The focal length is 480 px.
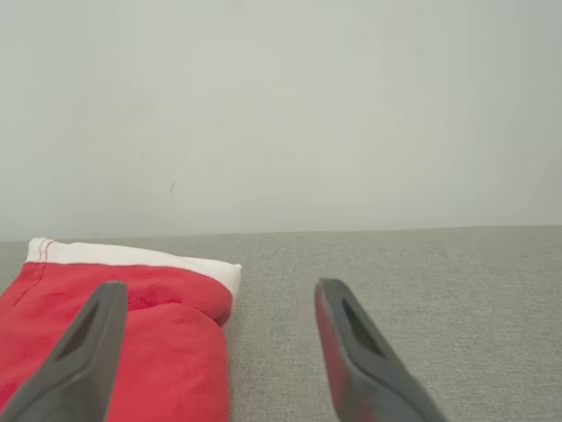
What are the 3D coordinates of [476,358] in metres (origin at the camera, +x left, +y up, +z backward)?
(-0.120, -0.090, -0.289)

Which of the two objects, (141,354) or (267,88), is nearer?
(141,354)

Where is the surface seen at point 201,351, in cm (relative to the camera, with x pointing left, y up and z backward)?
(4.2, -7.5, -24.2)

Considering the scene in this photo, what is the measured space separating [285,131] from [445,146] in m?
0.19

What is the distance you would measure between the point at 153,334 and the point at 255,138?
1.288ft

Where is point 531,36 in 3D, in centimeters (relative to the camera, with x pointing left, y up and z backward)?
(-26.9, 18.6, -56.2)

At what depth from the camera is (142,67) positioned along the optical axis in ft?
1.89

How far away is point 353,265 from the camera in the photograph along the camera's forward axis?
0.40 metres

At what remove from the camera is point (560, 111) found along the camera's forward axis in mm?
588

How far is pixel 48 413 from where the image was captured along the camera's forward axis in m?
0.07

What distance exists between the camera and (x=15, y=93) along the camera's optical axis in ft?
1.92

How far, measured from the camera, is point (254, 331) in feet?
1.02

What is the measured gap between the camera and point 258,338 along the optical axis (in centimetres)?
30.6

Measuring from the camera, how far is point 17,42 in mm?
564

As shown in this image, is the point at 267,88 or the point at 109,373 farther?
the point at 267,88

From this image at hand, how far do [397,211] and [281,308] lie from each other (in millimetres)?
337

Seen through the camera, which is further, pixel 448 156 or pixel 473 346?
pixel 448 156

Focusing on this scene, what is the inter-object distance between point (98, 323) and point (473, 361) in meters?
0.26

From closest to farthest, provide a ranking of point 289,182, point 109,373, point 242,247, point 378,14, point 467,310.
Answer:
1. point 109,373
2. point 467,310
3. point 242,247
4. point 378,14
5. point 289,182

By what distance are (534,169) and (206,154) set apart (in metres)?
0.40

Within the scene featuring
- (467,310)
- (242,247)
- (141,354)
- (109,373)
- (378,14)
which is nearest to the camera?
(109,373)

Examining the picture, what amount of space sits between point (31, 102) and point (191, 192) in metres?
0.23

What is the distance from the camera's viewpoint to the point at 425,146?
604 millimetres
